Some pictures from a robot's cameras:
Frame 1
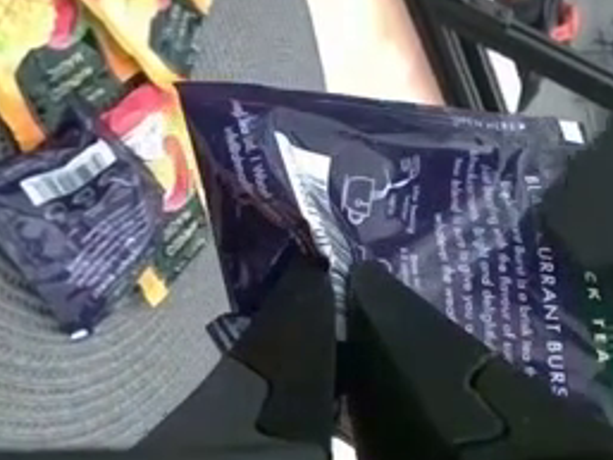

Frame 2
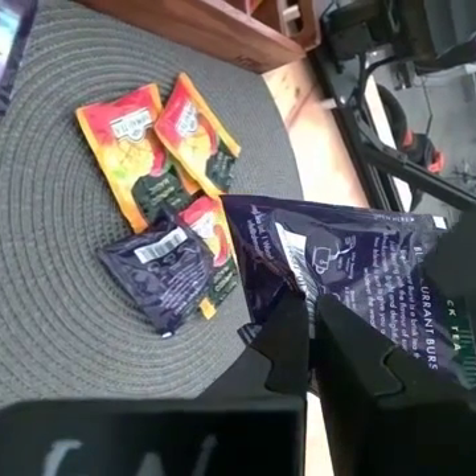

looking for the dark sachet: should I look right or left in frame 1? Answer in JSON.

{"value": "left"}

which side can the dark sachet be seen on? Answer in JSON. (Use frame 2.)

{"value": "left"}

